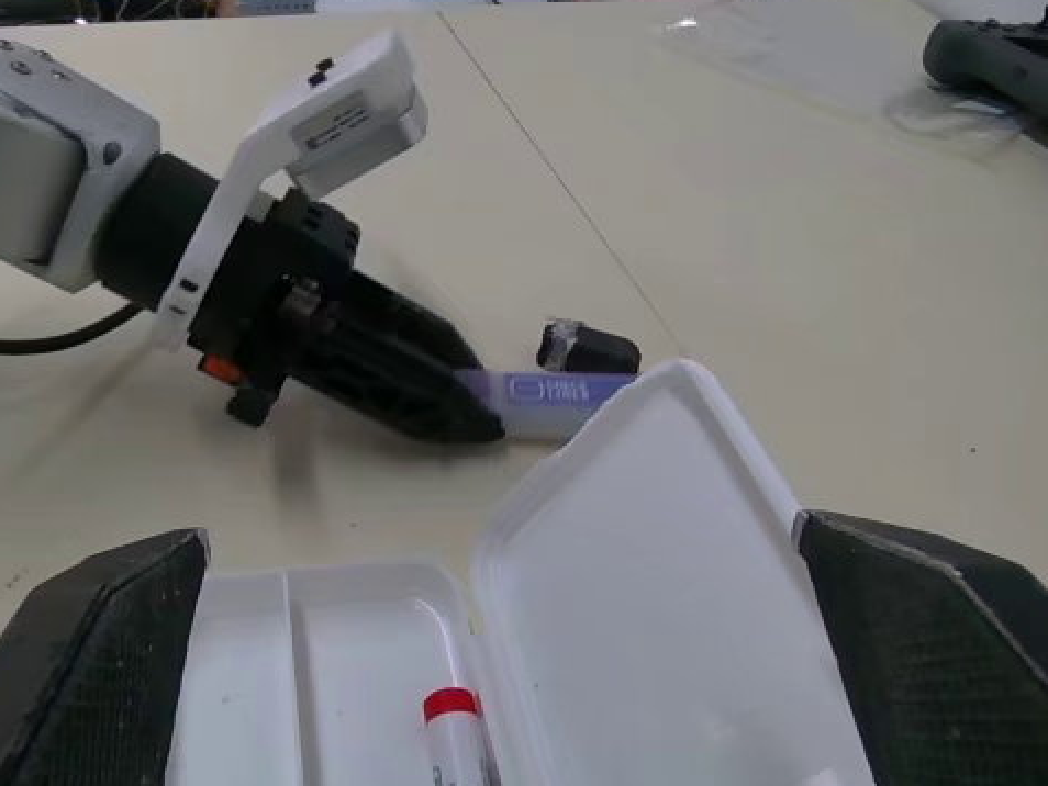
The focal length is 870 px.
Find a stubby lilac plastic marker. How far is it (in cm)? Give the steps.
Pixel: (543, 405)
Edges: (544, 437), (546, 374)
Apparent span = √((546 - 544)² + (437 - 374)²) = 63 px
True span ≈ 2.3 cm
Depth = focal length · true span / apparent span = 870 · 2.3 / 63 = 31.8 cm
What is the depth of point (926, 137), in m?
0.526
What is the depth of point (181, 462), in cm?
29.3
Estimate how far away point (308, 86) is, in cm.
23.6
